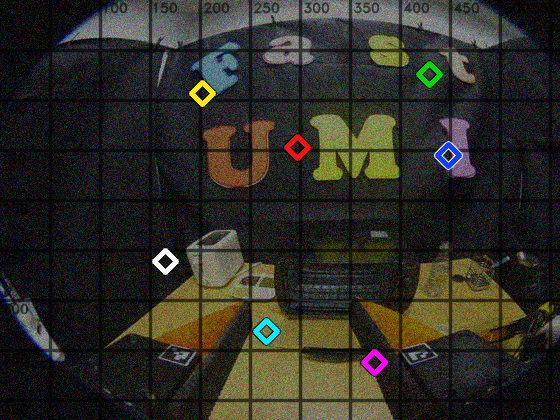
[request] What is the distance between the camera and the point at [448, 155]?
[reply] 61 centimeters
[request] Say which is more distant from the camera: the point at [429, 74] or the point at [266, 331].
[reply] the point at [429, 74]
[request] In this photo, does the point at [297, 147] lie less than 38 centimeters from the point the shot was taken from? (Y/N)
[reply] N
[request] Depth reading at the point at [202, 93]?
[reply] 76 centimeters
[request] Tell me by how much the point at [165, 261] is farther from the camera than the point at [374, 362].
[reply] 76 centimeters
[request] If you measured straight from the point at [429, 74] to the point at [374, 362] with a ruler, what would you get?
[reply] 106 centimeters
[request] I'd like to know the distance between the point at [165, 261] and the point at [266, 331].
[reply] 64 centimeters
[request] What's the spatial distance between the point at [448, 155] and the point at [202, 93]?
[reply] 107 centimeters
